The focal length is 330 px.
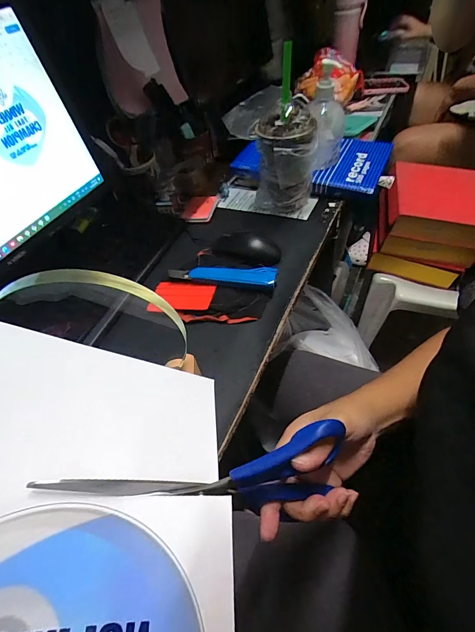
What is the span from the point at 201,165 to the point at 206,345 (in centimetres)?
44.9

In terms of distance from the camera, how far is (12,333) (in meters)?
0.253

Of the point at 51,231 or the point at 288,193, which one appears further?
the point at 288,193

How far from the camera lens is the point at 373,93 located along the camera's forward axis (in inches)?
37.92

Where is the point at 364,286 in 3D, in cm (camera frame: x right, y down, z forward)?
(52.4, -12.1, 136.6)

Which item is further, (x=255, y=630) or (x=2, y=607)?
(x=255, y=630)

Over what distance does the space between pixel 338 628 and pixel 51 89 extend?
81.8cm

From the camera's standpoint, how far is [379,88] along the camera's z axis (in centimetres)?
97.4

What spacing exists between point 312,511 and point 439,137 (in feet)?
4.056

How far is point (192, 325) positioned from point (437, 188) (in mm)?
785

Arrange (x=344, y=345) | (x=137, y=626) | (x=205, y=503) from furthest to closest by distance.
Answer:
(x=344, y=345), (x=205, y=503), (x=137, y=626)

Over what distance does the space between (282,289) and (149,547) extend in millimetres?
365

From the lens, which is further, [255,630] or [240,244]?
[240,244]

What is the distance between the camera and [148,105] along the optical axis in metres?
0.644

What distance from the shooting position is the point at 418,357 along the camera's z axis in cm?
38.2

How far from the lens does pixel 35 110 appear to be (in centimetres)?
48.2

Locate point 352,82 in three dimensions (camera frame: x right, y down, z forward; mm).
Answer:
(299, -607, 862)

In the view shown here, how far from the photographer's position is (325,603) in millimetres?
401

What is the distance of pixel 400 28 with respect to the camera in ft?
4.228

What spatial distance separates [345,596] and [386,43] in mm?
1777

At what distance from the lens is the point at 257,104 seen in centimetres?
55.6

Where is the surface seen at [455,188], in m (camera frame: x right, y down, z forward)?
(0.565, -0.332, 0.862)

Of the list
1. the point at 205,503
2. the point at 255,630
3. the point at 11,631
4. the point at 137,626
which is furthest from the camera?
the point at 255,630
